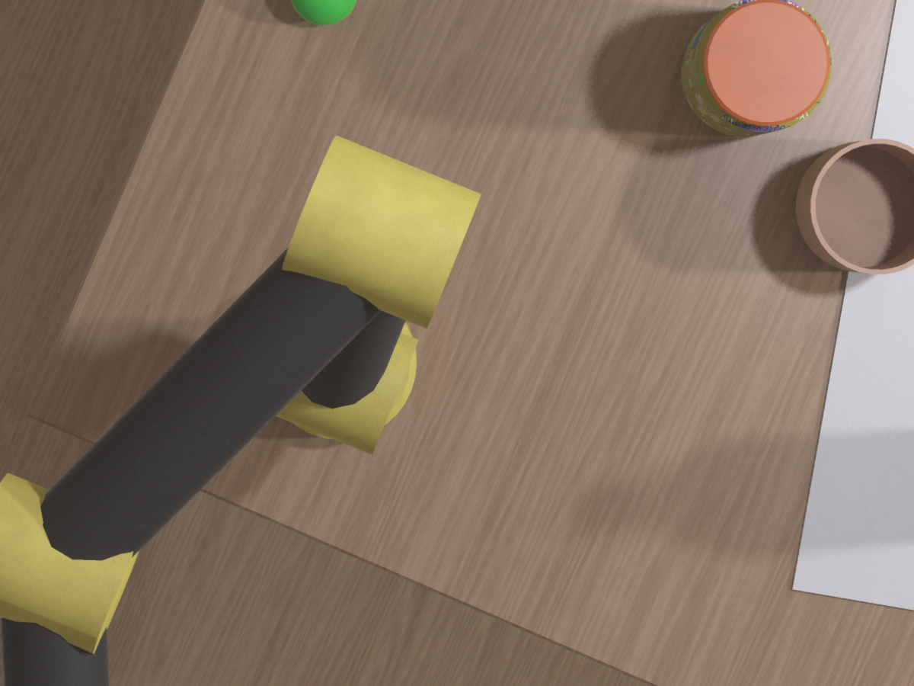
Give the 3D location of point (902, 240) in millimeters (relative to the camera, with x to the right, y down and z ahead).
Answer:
(282, -65, 1993)

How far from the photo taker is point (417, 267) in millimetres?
1557

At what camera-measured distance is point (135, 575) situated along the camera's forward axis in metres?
2.75

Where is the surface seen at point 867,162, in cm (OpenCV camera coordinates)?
(25.9, -11.4, 199.1)

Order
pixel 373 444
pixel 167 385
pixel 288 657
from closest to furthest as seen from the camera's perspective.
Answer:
pixel 167 385
pixel 373 444
pixel 288 657

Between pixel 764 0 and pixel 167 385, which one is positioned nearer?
pixel 167 385

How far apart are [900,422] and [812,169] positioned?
0.17m

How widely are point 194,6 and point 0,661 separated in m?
0.59

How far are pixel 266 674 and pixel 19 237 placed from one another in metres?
0.44

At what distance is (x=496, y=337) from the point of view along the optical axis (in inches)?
78.82

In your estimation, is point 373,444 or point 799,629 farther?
point 799,629

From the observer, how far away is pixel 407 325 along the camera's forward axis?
6.537 ft

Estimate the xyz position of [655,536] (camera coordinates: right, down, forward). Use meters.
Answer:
(0.126, 0.123, 2.007)

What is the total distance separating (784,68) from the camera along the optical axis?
72.74 inches

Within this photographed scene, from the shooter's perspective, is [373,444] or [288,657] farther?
[288,657]

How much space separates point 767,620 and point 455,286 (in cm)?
29.1

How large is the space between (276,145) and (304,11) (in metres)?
0.09

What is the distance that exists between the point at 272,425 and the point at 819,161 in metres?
0.38

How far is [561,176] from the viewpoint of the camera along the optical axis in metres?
2.00

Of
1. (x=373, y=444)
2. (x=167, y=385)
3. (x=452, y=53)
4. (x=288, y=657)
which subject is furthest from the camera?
(x=288, y=657)

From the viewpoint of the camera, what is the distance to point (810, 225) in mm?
1927

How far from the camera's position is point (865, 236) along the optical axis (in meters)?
1.99

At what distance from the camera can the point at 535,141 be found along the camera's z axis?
6.551ft
